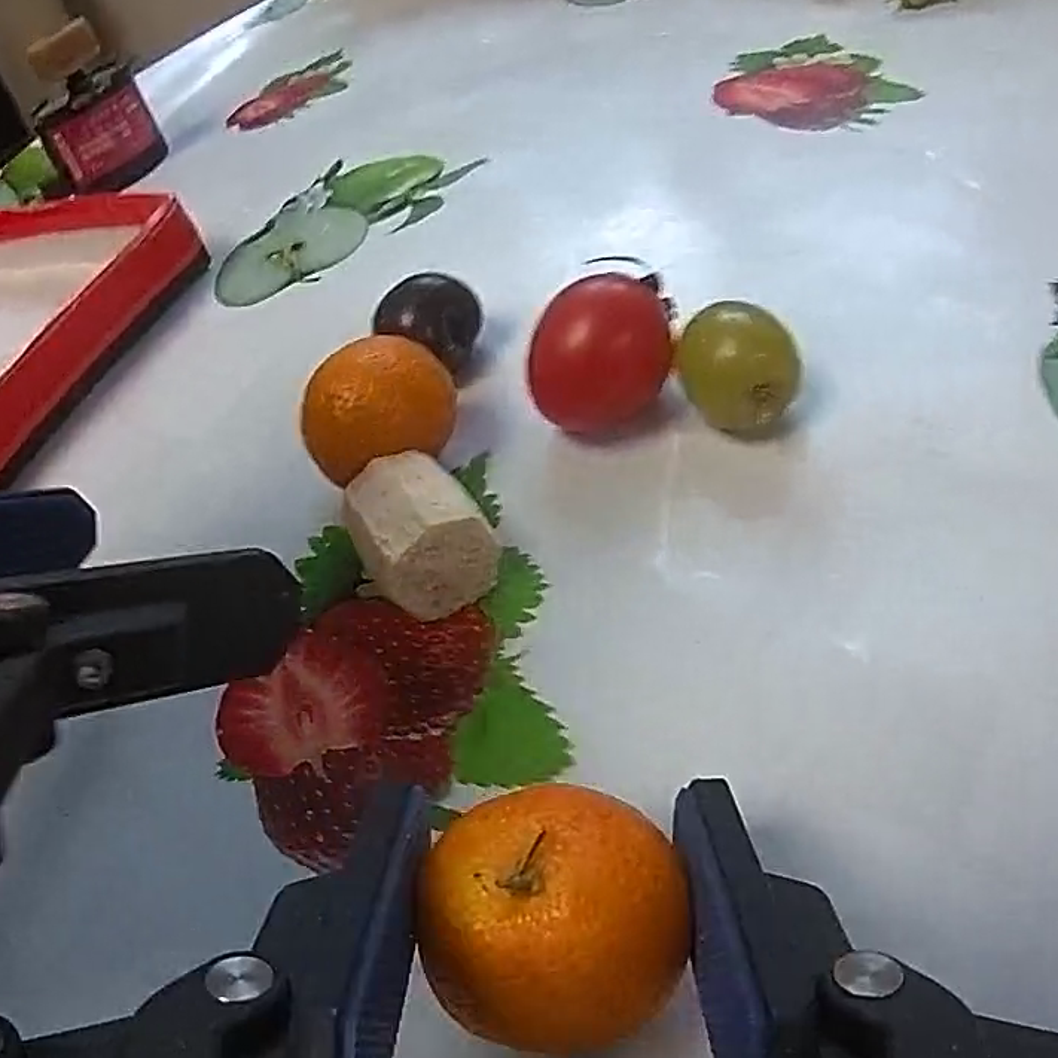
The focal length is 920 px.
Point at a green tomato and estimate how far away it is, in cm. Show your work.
Location: (740, 366)
Endpoints: (692, 320), (783, 411)
Span in the image = sqrt((783 - 692)^2 + (411 - 320)^2) = 129 px
Real span ≈ 2.6 cm
Depth = focal length * real span / span in the image = 920 * 2.6 / 129 = 18.5 cm
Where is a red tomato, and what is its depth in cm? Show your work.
Location: (598, 347)
Endpoints: (599, 274), (599, 432)
Span in the image = 432 - 274 = 158 px
Real span ≈ 3.3 cm
Depth = focal length * real span / span in the image = 920 * 3.3 / 158 = 19.2 cm
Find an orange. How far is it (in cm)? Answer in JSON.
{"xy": [549, 905], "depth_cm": 10.0}
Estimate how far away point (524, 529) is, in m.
0.188
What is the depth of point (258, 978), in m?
0.076
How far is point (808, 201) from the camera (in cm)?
23.9
